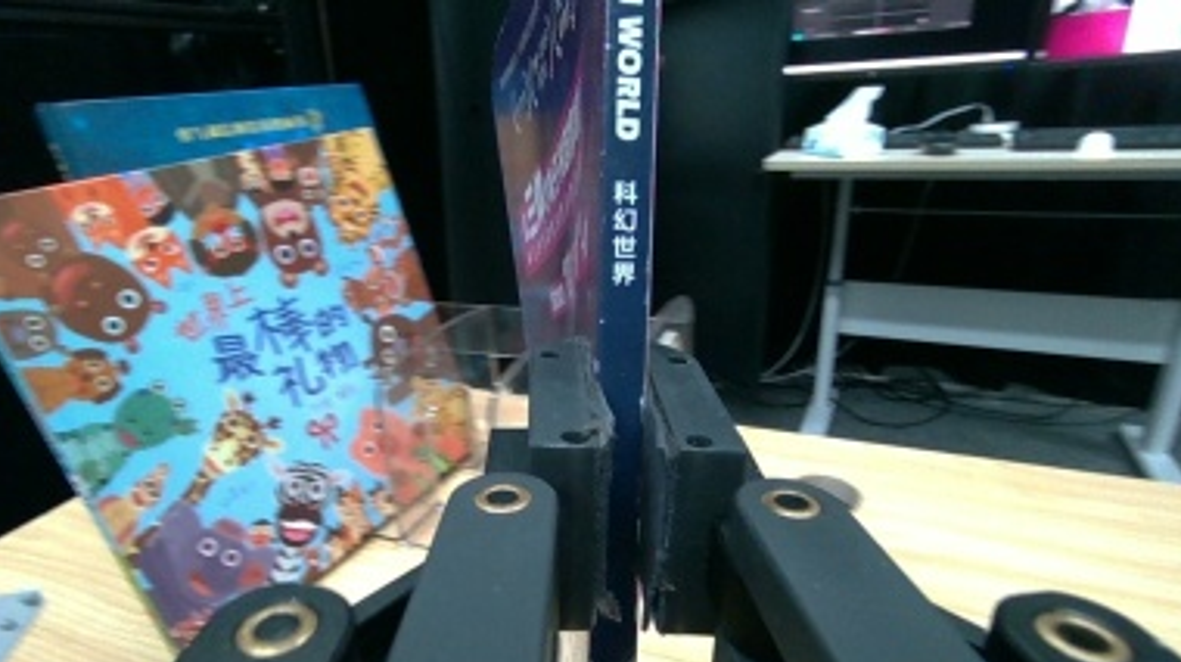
The real width of the colourful picture book @ (197, 293) is roughly 0.262 m.
Relative to the camera, the colourful picture book @ (197, 293) sits at a depth of 0.375 m.
